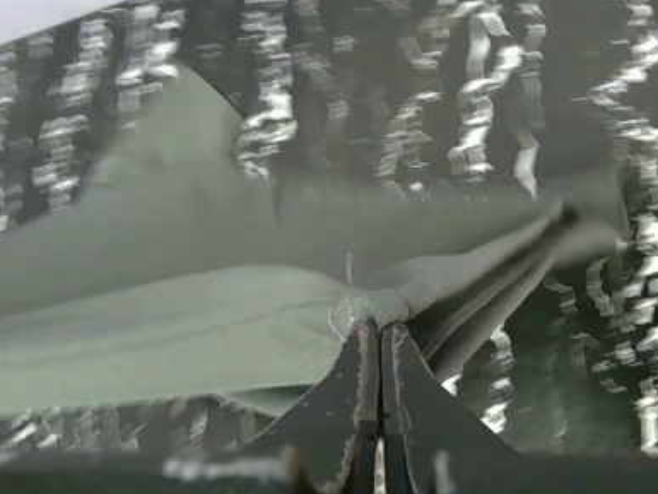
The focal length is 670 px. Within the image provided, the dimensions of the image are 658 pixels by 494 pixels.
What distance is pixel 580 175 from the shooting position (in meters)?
0.482

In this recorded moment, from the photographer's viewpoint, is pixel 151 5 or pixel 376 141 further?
pixel 151 5

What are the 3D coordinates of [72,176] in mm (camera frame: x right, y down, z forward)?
(-279, -77, 759)

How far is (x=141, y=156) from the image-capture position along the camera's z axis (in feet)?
2.307

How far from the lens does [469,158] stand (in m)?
0.530

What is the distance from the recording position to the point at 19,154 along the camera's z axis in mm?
814

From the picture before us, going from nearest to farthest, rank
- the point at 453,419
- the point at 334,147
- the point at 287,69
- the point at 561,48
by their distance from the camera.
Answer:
the point at 453,419 → the point at 561,48 → the point at 334,147 → the point at 287,69

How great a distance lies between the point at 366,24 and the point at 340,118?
0.302 ft

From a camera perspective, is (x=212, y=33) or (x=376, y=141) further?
(x=212, y=33)

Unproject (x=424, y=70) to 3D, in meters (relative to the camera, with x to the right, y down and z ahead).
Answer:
(0.082, -0.151, 0.569)

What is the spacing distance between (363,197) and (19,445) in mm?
443

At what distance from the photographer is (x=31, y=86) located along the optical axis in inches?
32.85

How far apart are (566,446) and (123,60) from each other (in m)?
0.609

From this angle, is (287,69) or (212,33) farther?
(212,33)

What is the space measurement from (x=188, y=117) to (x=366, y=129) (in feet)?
0.650

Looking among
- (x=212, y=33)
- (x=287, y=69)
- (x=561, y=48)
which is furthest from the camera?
(x=212, y=33)

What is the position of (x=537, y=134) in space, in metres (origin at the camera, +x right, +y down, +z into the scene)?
(0.161, -0.087, 0.506)

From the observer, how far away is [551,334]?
46.7cm

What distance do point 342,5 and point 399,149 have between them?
165 millimetres

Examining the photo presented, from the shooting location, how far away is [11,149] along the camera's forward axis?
0.825m

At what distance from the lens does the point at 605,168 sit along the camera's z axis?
473mm

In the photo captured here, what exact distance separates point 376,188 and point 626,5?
0.791ft

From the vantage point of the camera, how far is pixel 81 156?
76.1 centimetres
